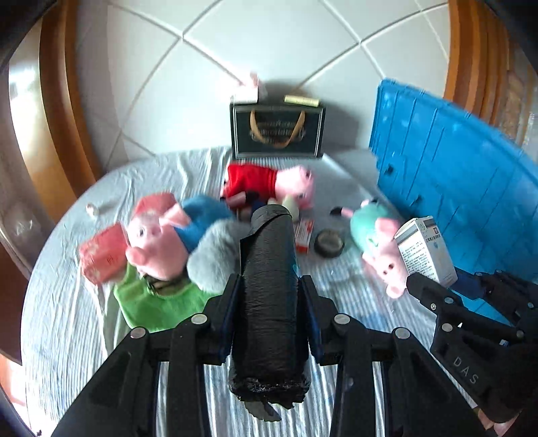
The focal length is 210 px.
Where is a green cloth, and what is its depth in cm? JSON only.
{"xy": [161, 310], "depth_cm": 24.9}
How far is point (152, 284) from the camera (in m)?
0.266
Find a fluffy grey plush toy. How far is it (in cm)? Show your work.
Location: (212, 263)
Edges: (207, 291), (225, 219)
Span in pixels = √((225 − 207)² + (291 − 219)²) = 74 px
Actual span ≈ 9.4 cm
Depth = focal length × actual span ÷ span in pixels = 210 × 9.4 ÷ 74 = 26.7 cm
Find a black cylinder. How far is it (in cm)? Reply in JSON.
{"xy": [269, 349], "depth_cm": 7.4}
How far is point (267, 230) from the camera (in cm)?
13.6
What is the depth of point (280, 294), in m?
0.097
